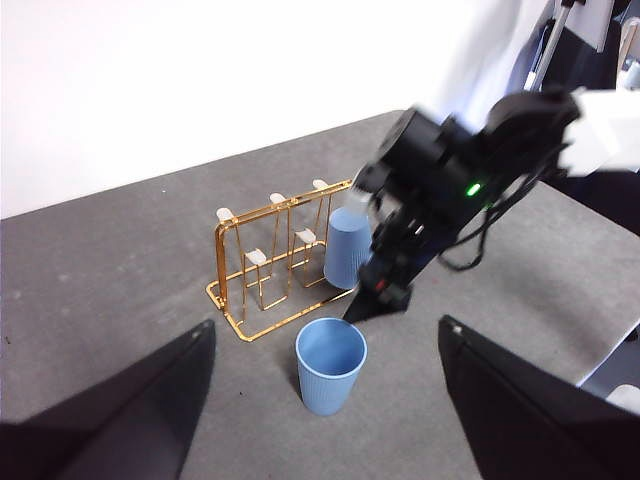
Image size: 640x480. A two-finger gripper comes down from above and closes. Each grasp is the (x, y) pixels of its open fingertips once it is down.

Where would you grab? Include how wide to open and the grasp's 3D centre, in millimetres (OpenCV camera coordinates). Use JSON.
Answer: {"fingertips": [[292, 352], [366, 365]], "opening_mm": 90, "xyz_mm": [2, 142, 543]}

